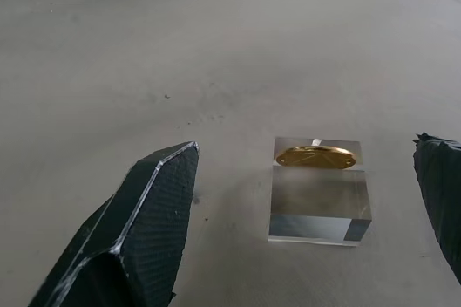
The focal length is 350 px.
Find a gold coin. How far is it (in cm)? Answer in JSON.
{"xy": [318, 157], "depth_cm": 11.8}
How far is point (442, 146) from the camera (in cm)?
8.7
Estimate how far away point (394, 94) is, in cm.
16.9
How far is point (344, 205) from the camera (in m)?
0.108
